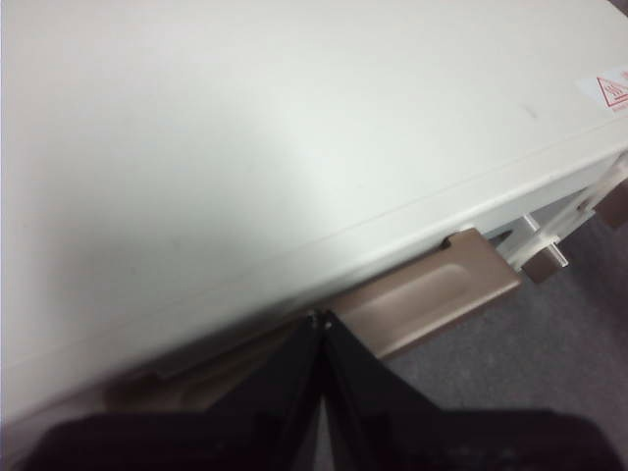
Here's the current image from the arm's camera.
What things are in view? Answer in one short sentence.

There is a large pale panel with a warning sticker, a brownish metal-looking part beneath it, a grey surface, and dark gripper fingers.

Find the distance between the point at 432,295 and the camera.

It's roughly 15.2 cm from the lens.

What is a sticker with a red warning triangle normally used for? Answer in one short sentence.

It is used to alert people to a possible hazard.

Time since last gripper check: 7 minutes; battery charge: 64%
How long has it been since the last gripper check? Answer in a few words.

7 minutes

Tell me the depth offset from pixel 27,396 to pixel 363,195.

by 4.0 cm

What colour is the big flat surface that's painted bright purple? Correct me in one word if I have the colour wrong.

White

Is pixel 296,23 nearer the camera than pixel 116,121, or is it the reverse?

Pixel 116,121 is nearer the lens.

